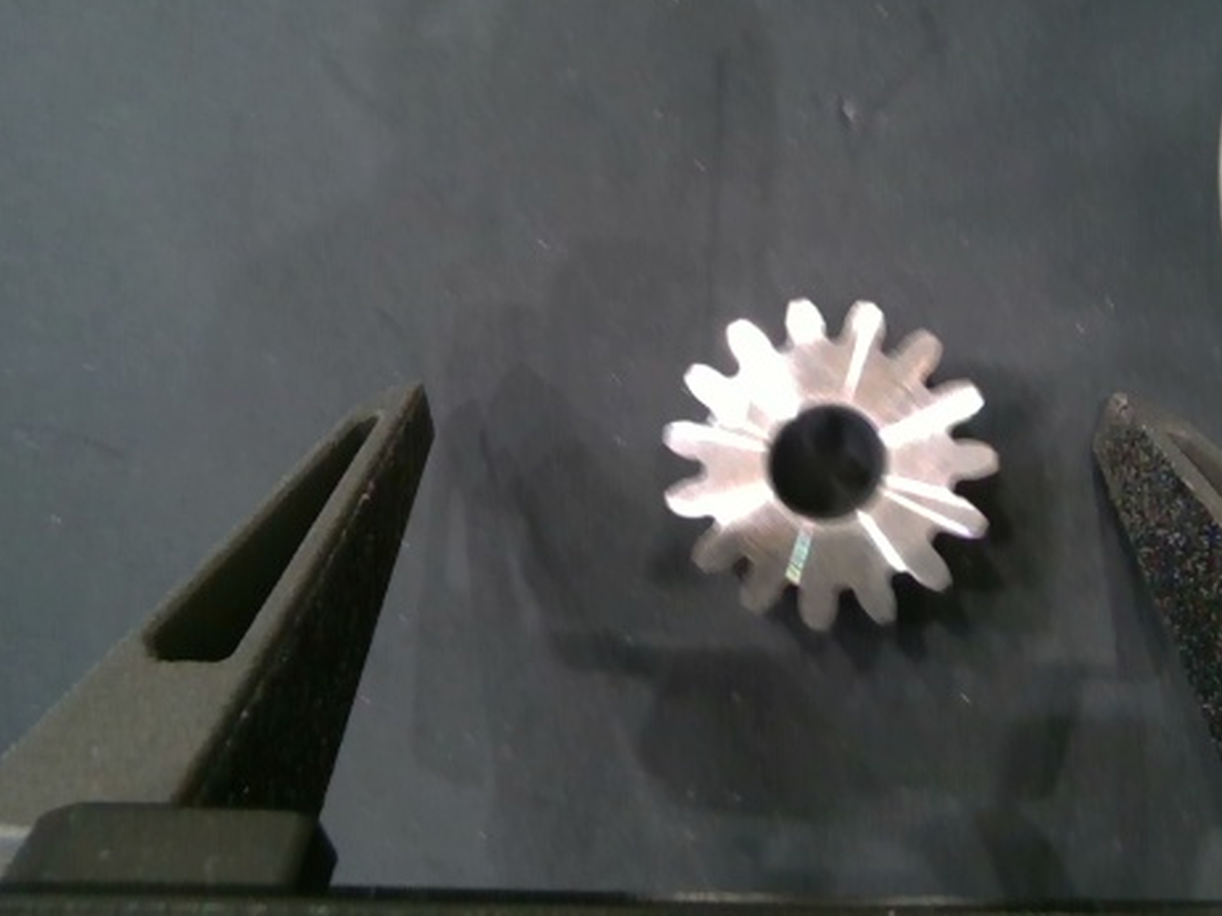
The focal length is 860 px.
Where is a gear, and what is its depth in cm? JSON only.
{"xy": [832, 458], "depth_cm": 12.1}
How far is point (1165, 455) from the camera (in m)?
0.102
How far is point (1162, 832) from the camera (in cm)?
12.7
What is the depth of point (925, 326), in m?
0.131
